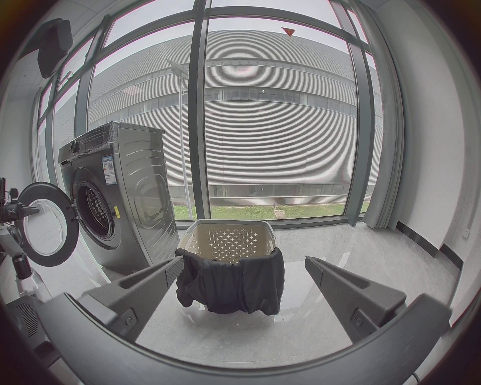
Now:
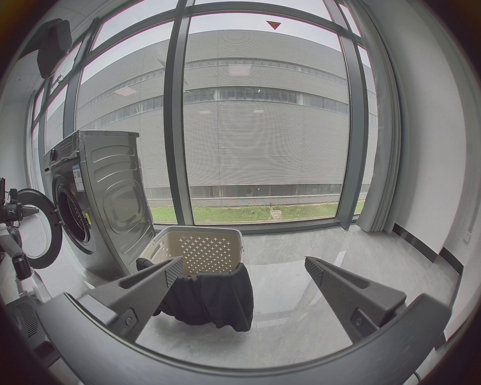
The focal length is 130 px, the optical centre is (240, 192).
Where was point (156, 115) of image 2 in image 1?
[177, 114]
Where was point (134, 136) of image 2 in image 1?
[160, 132]
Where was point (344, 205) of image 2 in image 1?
[351, 204]
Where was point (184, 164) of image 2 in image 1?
[204, 162]
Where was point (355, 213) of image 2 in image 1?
[362, 211]
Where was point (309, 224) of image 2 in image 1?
[319, 220]
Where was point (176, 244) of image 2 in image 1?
[205, 237]
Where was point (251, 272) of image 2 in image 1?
hidden
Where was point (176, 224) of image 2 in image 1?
[193, 220]
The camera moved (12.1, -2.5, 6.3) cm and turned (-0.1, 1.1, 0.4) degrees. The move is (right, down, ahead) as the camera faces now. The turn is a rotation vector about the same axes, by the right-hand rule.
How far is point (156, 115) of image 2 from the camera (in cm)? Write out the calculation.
Match in image 1: (177, 114)
Lens distortion: too large to triangulate
Depth by eye ≈ 79.2 cm
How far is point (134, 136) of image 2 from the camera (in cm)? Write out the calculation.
Match in image 1: (160, 132)
Lens distortion: too large to triangulate
Depth by eye ≈ 57.9 cm
